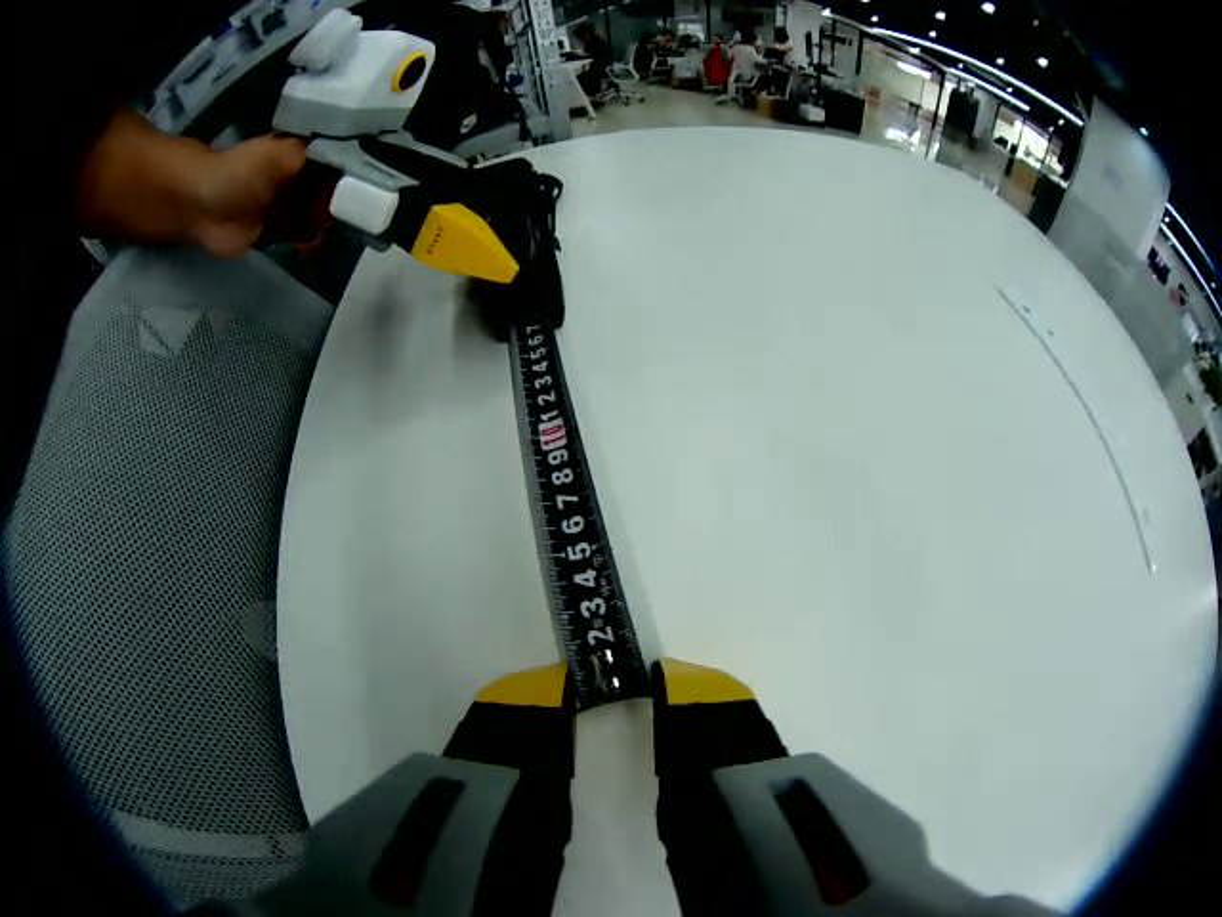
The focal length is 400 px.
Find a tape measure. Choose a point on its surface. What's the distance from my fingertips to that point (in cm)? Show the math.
Where the fingertips would meet: at (627, 658), depth ≈ 12.5 cm
Tape measure: at (592, 616), depth ≈ 11.6 cm
Forward = object depth − fingertip depth = 11.6 − 12.5 = -0.9 cm
Right of the fingertips ≈ -1.1 cm
Down from the fingertips ≈ -1.9 cm
Distance = √(forward² + right² + down²) = √((-0.9)² + (-1.1)² + (-1.9)²) = 2.4 cm
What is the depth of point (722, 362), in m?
0.185
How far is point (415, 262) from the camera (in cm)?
27.5
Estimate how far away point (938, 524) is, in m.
0.134
